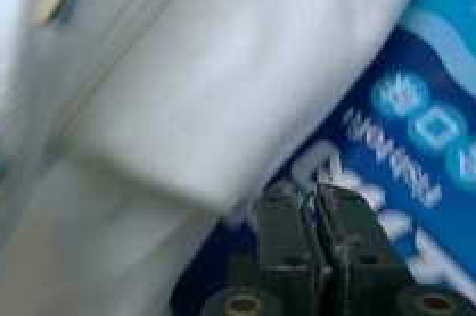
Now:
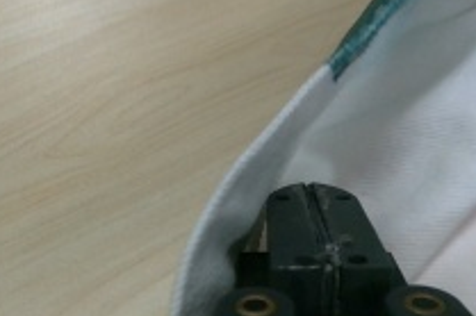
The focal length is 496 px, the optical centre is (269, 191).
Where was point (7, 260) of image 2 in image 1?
out of view
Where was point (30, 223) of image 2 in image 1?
out of view
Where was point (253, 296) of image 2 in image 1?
on the gripper
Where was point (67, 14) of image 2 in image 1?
out of view
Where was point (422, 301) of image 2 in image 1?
on the gripper
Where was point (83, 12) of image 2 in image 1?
out of view
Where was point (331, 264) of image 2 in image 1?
on the gripper
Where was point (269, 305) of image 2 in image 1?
on the gripper
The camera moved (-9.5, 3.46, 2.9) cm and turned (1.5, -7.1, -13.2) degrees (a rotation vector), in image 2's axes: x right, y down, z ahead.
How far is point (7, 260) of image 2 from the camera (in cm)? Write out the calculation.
Same point in image 1: out of view, so can't triangulate
Estimated depth: about 17.8 cm
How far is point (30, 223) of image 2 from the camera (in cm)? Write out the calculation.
Same point in image 1: out of view, so can't triangulate
Estimated depth: about 18.4 cm
